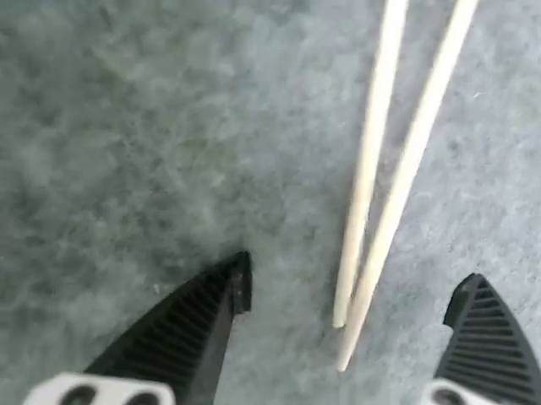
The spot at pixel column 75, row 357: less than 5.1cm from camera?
No
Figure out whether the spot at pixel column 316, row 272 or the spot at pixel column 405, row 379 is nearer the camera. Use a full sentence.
Comparing the spot at pixel column 405, row 379 with the spot at pixel column 316, row 272, the nearer to the camera is the spot at pixel column 316, row 272.
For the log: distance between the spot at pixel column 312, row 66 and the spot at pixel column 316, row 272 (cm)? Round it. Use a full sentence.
A string stretched from the spot at pixel column 312, row 66 to the spot at pixel column 316, row 272 would measure 7cm.
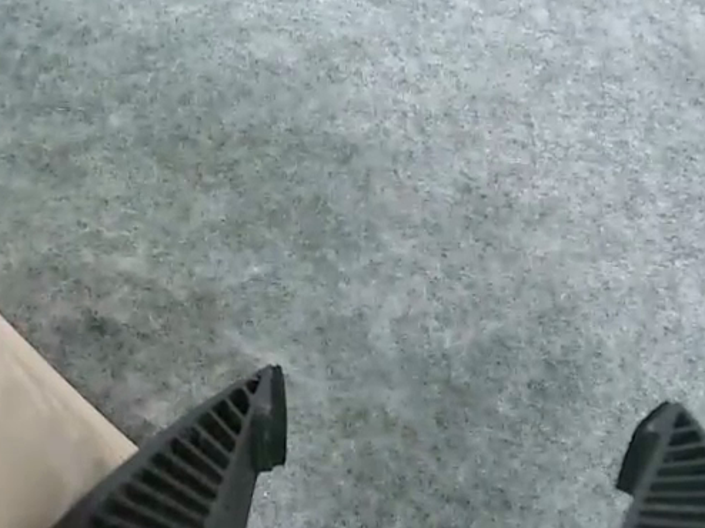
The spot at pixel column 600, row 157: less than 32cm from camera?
Yes
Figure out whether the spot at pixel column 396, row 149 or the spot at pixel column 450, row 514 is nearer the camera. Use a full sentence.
Comparing the spot at pixel column 450, row 514 with the spot at pixel column 396, row 149, the nearer to the camera is the spot at pixel column 450, row 514.
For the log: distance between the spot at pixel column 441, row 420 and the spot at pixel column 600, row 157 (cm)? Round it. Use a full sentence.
A string stretched from the spot at pixel column 441, row 420 to the spot at pixel column 600, row 157 would measure 11cm.
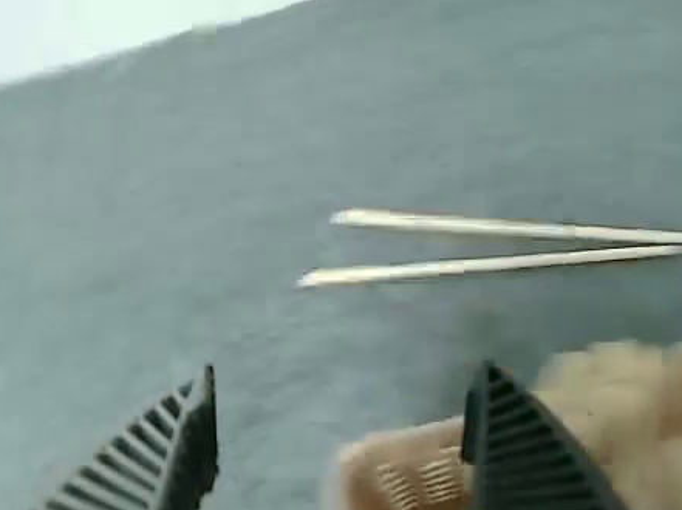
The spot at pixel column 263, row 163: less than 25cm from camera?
No
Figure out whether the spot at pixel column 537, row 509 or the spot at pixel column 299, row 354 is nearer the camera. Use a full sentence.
Comparing the spot at pixel column 299, row 354 with the spot at pixel column 537, row 509, the nearer to the camera is the spot at pixel column 537, row 509.
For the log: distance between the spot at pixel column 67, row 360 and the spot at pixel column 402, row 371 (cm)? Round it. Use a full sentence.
A string stretched from the spot at pixel column 67, row 360 to the spot at pixel column 402, row 371 would measure 17cm.
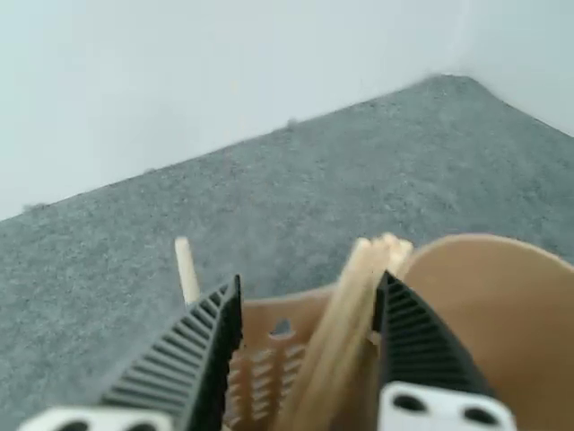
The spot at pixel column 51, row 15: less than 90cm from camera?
Yes
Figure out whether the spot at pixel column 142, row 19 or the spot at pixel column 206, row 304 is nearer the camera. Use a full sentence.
Comparing the spot at pixel column 206, row 304 with the spot at pixel column 142, row 19, the nearer to the camera is the spot at pixel column 206, row 304.
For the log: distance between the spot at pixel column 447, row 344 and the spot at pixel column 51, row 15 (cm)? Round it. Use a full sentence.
A string stretched from the spot at pixel column 447, row 344 to the spot at pixel column 51, row 15 would measure 41cm.
